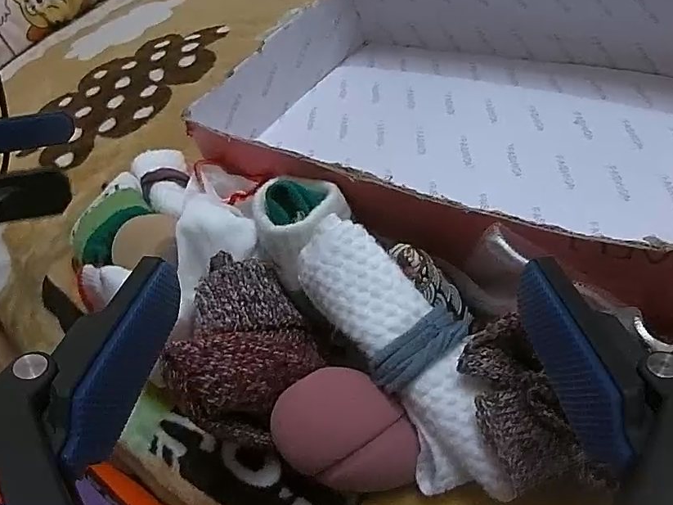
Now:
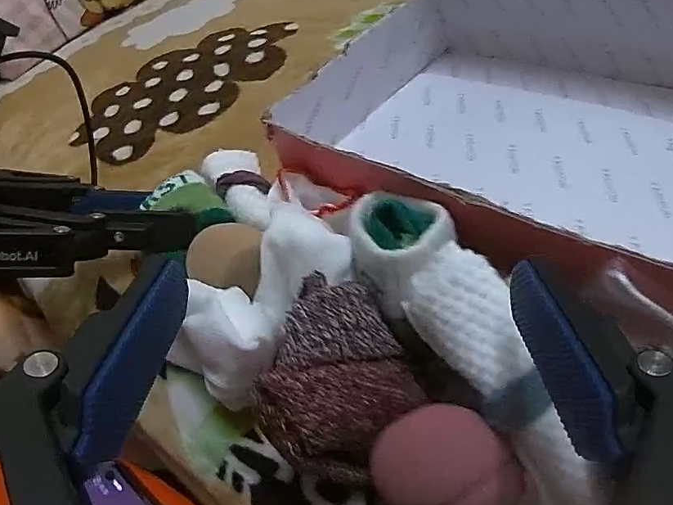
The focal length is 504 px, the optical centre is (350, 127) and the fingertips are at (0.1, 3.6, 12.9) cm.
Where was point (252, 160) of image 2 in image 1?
[177, 157]
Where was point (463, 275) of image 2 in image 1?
[341, 243]
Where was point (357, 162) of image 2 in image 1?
[264, 150]
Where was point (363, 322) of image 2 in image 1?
[261, 294]
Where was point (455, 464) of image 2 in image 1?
[346, 423]
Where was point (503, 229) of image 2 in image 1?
[388, 202]
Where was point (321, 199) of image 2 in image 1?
[234, 187]
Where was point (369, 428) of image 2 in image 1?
[264, 389]
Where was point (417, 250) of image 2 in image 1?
[304, 224]
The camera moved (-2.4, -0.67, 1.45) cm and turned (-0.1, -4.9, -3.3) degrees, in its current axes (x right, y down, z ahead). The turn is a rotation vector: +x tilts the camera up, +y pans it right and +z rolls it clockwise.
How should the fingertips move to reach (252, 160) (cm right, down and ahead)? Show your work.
Same point in image 1: (177, 157)
Lens distortion: too large to triangulate
Depth by eye: about 30.0 cm
Right of the camera: about -6.0 cm
Down from the camera: about 2.0 cm
Offset = (right, down, depth) - fingertips = (-6.0, 2.0, 30.0) - (0.1, 3.6, 12.9) = (-6.1, -1.6, 17.1) cm
Would the fingertips close on that exact spot? no
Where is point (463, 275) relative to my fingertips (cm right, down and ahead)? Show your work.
Same point in image 1: (341, 243)
Lens distortion: small
With the camera's turn undone = (341, 243) rotated by (0.1, 4.9, 3.3) degrees = (377, 243)
Shift in x = 377 - 463 = -86 px
Pixels from centre = 377 - 350 = 27 px
Depth = (focal length * move right - pixels from centre * move ahead) / shift = (504 * (-2.4) - 27 * 1.45) / (-86) = (-1209.6 - 39.15) / (-86) = -1248.75 / (-86) = 14.5 cm
Right of the camera: about 3.4 cm
Down from the camera: about 4.5 cm
Offset = (right, down, depth) - fingertips = (3.4, 4.5, 14.5) - (0.1, 3.6, 12.9) = (3.3, 0.9, 1.6) cm
Would the fingertips close on that exact spot? maybe
